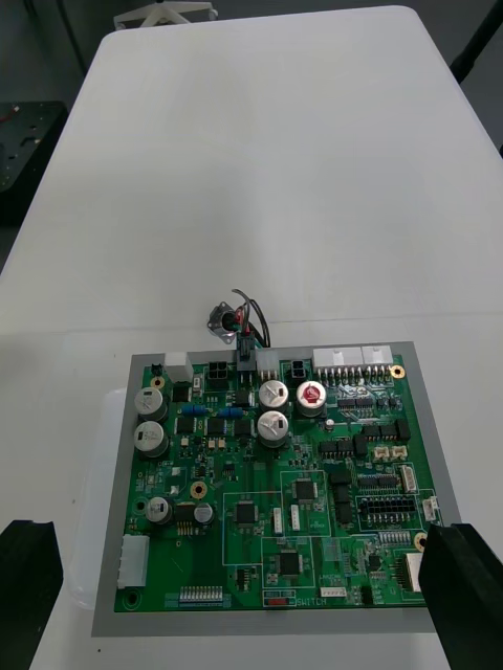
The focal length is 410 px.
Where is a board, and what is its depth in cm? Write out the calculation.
Pixel: (350, 529)
Edges: (129, 488), (432, 480)
Size in the image = √((432 − 129)² + (488 − 480)²) = 303 px
Actual size ≈ 17.4 cm
Depth = focal length × actual size ÷ size in the image = 410 × 17.4 ÷ 303 = 23.5 cm
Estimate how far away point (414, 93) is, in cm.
73.2
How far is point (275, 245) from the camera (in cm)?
54.0
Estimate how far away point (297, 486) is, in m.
0.234
